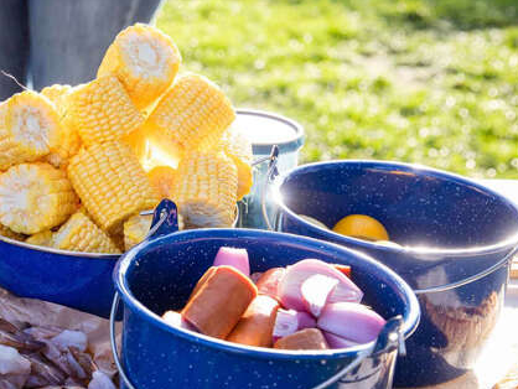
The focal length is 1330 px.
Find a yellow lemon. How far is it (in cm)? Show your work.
Pixel: (361, 227)
Edges: (336, 223), (387, 232)
Apparent size = √((387 - 336)² + (232 - 223)²) = 52 px
Real size ≈ 5.0 cm
Depth = focal length × real size / apparent size = 1330 × 5.0 / 52 = 127.9 cm
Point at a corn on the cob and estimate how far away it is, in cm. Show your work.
Pixel: (110, 182)
Edges: (81, 149), (136, 212)
Apparent size = √((136 - 81)² + (212 - 149)²) = 84 px
Real size ≈ 7.8 cm
Depth = focal length × real size / apparent size = 1330 × 7.8 / 84 = 123.5 cm
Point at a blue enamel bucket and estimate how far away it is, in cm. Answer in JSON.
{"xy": [245, 385], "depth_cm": 99.5}
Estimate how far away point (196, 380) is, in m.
1.012
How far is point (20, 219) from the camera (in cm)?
121.4
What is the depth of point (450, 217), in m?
1.287
